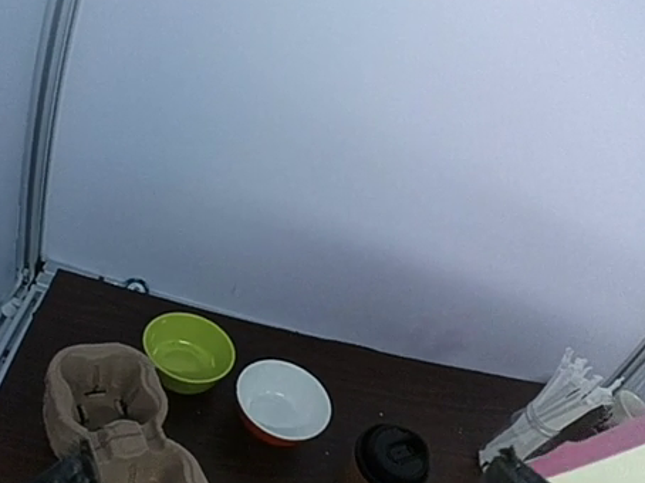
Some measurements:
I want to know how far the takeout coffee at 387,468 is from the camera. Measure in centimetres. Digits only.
44.4
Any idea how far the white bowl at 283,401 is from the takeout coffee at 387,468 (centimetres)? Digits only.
17.1
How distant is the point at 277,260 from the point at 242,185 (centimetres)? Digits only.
12.7
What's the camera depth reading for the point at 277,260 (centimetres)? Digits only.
68.0
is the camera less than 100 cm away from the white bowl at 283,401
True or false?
true
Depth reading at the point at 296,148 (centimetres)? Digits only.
59.8
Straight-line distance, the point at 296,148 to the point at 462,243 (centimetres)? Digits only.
29.0
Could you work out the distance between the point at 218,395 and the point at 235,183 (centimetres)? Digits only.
27.2
